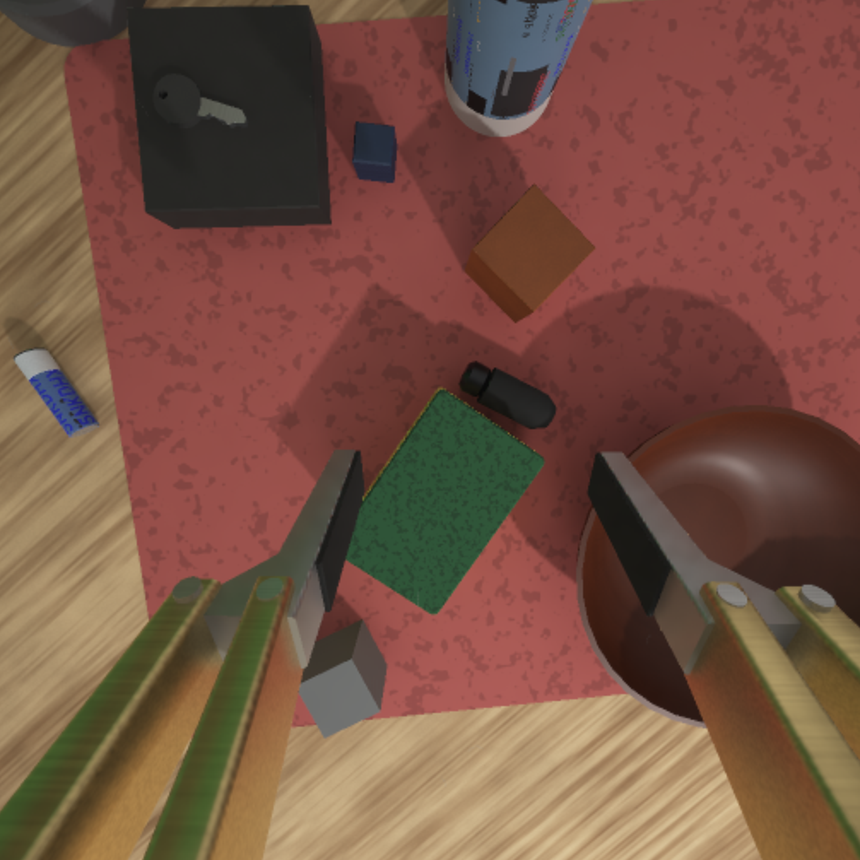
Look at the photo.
Input: What lateral correction lines the TCP up with the spot at <515, 77>?
Output: Just about 2.1 cm to the right.
Input: How do I reposition the tool tip sideways and up or down so it's aimed at the block @ <375, 153>?
Output: About 4.6 cm to the left and 9.6 cm up.
Input: Approach-axis distance from fingertips to the box @ <248, 79>, please.
Output: Roughly 14.2 cm.
Input: Relative distance to fingertips: is the battery or the sponge @ <440, 501> closer?
Output: The answer is the sponge.
Input: What is the lateral distance, with direction, from the gripper tips to the bowl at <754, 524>?
Output: Probably 17.6 cm to the right.
Input: Align with the cube @ <344, 679>: left or right?
Output: Confirmed: left.
Input: Across and up/down, how far is the block @ <527, 255> from where the TCP is pointing?
Output: Translate 2.8 cm to the right and 5.2 cm up.
Input: How far forward along the tool axis does the spot at <515, 77> sit relative to the gripper's fingertips?
Output: About 12.3 cm along the axis.
